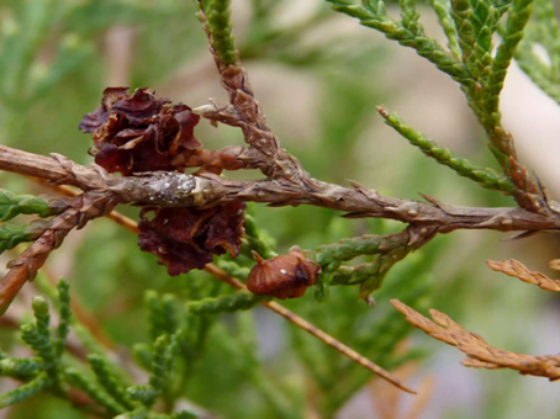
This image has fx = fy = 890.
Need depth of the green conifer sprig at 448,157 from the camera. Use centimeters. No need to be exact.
7 centimetres
